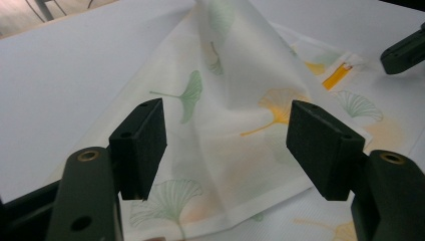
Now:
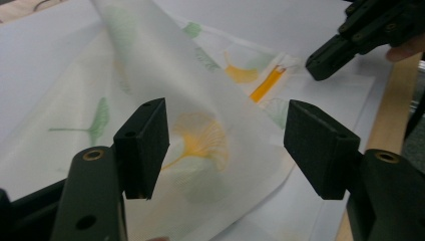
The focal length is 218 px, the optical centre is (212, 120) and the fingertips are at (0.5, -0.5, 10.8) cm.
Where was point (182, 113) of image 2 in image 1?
[272, 88]
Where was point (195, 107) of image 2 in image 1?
[286, 83]
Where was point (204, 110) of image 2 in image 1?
[295, 86]
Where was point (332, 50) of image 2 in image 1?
[413, 45]
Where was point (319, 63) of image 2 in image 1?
[396, 56]
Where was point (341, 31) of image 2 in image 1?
[423, 27]
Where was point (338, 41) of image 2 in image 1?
[420, 37]
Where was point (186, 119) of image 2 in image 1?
[275, 94]
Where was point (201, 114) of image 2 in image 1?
[291, 90]
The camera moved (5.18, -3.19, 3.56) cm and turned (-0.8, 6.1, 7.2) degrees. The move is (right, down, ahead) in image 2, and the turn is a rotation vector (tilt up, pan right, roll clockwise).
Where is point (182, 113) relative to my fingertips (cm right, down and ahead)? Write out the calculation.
In image 1: (272, 88)
Lens distortion: small
Without the rotation = (272, 88) rotated by (0.8, -6.1, -7.2) degrees = (243, 80)
Disparity in x = 243 − 182 = 61 px
Pixels from centre = 243 − 212 = 31 px
Depth = (focal length × move right − pixels from centre × move ahead) ÷ disparity = (218 × 5.18 − 31 × 3.56) ÷ 61 = (1129.24 − 110.36) ÷ 61 = 1018.88 ÷ 61 = 16.7 cm
Right of the camera = (x − centre x) × depth ÷ focal length = (182 − 212) × 16.7 ÷ 218 = -2.3 cm
Down from the camera = (y − centre y) × depth ÷ focal length = (113 − 120) × 16.7 ÷ 218 = -0.5 cm
From the fingertips = (right, down, depth) − fingertips = (-2.3, -0.5, 16.7) − (0.5, -0.5, 10.8) = (-2.8, 0.0, 5.9) cm
Between the fingers? no
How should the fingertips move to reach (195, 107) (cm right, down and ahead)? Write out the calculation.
In image 1: (286, 83)
Lens distortion: small
Without the rotation = (286, 83) rotated by (0.8, -6.1, -7.2) degrees = (256, 74)
Disparity in x = 256 − 195 = 61 px
Pixels from centre = 256 − 212 = 44 px
Depth = (focal length × move right − pixels from centre × move ahead) ÷ disparity = (218 × 5.18 − 44 × 3.56) ÷ 61 = (1129.24 − 156.64) ÷ 61 = 972.6 ÷ 61 = 15.9 cm
Right of the camera = (x − centre x) × depth ÷ focal length = (195 − 212) × 15.9 ÷ 218 = -1.2 cm
Down from the camera = (y − centre y) × depth ÷ focal length = (107 − 120) × 15.9 ÷ 218 = -0.9 cm
From the fingertips = (right, down, depth) − fingertips = (-1.2, -0.9, 15.9) − (0.5, -0.5, 10.8) = (-1.7, -0.4, 5.1) cm
Between the fingers? no
